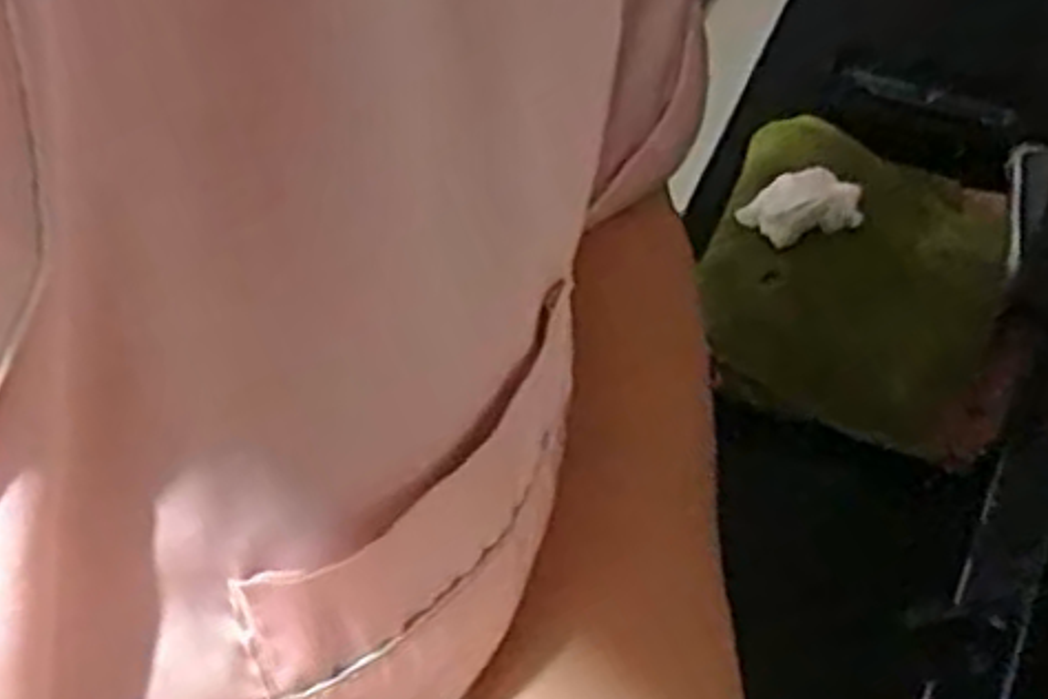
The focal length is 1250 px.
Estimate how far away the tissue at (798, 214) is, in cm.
60.3
